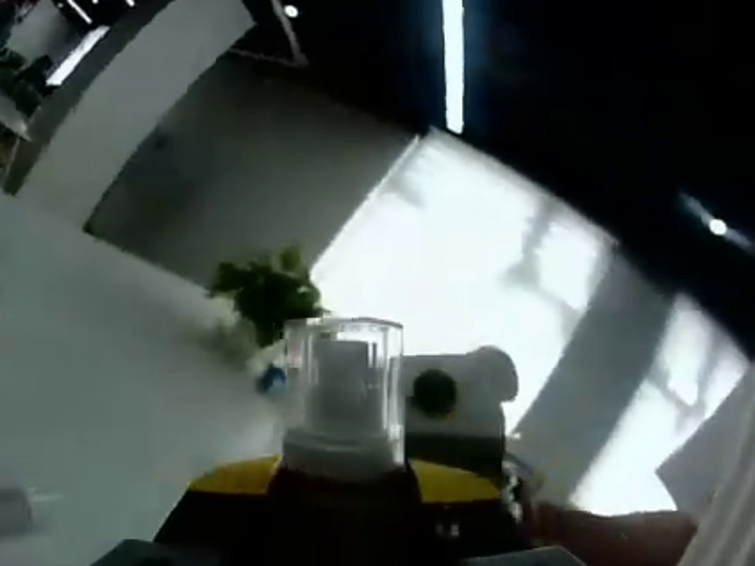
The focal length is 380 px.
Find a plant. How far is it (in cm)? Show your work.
Pixel: (268, 288)
Edges: (236, 308), (307, 272)
Apparent size = sqrt((307 - 236)**2 + (308 - 272)**2) = 80 px
Real size ~ 25.9 cm
Distance = focal length * real size / apparent size = 380 * 25.9 / 80 = 123.0 cm
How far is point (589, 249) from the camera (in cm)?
222.5
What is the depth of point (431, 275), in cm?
242.9
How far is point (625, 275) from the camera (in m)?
2.104
